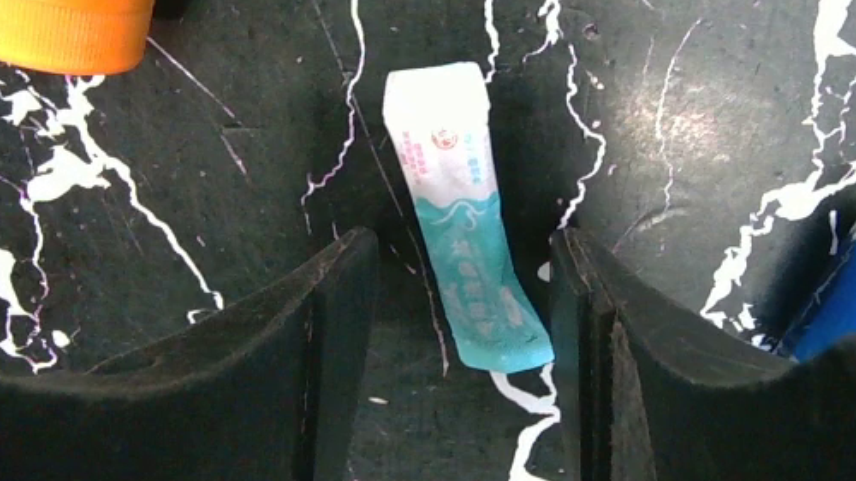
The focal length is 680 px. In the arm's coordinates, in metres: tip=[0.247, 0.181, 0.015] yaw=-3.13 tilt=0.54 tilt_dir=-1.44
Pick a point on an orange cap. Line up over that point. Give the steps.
Orange cap: pixel (28, 19)
Where the gripper would land: (462, 239)
Error right in the picture ≈ -0.063 m
Error up in the picture ≈ 0.052 m
Picture right, in the arm's axes = (cos(yaw), sin(yaw)) = (cos(-3.13), sin(-3.13)) = (-1.000, -0.012)
Picture up, in the arm's axes = (-sin(yaw), cos(yaw)) = (0.012, -1.000)
Move = error right × picture right + error up × picture up = -0.063 × (-1.000, -0.012) + 0.052 × (0.012, -1.000) = (0.064, -0.051) m
Target = tip + move = (0.247, 0.181) + (0.064, -0.051) = (0.311, 0.130) m
Distance to move = √(0.064² + (-0.051)²) = 0.082 m
Lined up before moving (within 0.02 m)? 0.082 ≥ 0.02, so no
